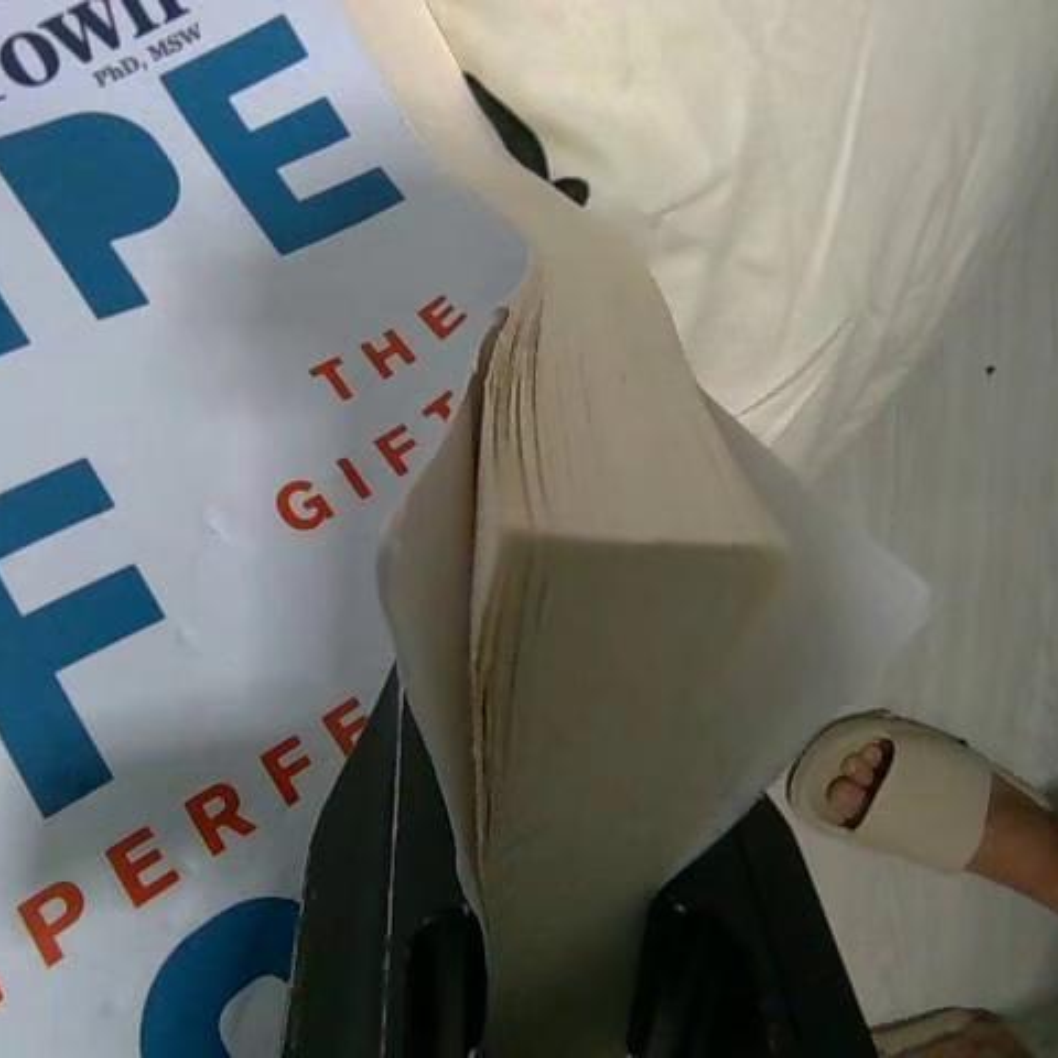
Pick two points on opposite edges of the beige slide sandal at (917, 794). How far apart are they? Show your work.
True size ≈ 10.8 cm
Endpoints: (895, 855), (941, 730)
Apparent size = sqrt((941 - 895)^2 + (855 - 730)^2) = 133 px
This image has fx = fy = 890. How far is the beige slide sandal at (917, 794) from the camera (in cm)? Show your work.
Distance from the camera = focal length * true size / apparent size = 890 * 10.8 / 133 = 72.3 cm
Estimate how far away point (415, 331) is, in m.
0.14
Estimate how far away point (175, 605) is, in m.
0.12
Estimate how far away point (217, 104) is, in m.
0.14
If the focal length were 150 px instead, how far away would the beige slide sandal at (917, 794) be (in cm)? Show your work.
Distance from the camera = focal length * true size / apparent size = 150 * 10.8 / 133 = 12.2 cm
